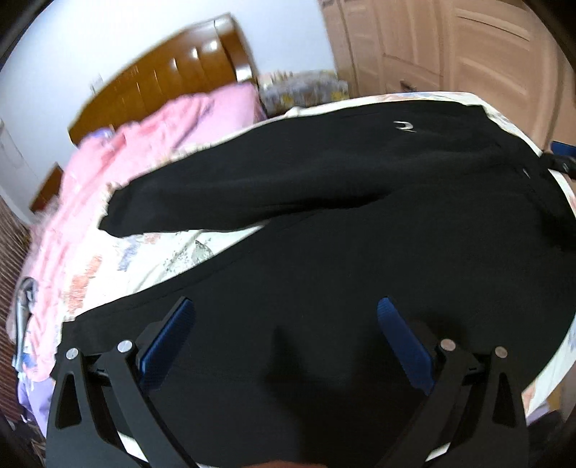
Quick check: how far is the point at <327, 88> from the floral bedsheet near <151, 259>? Report lengths in mm. Roughly is fine. Use a full sentence.
A string stretched from the point at <327, 88> to the floral bedsheet near <151, 259> would measure 1355 mm.

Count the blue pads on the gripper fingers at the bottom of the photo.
Two blue pads.

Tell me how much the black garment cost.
Can't tell its price from a photo.

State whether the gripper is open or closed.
The gripper is open, with its two fingers spread apart.

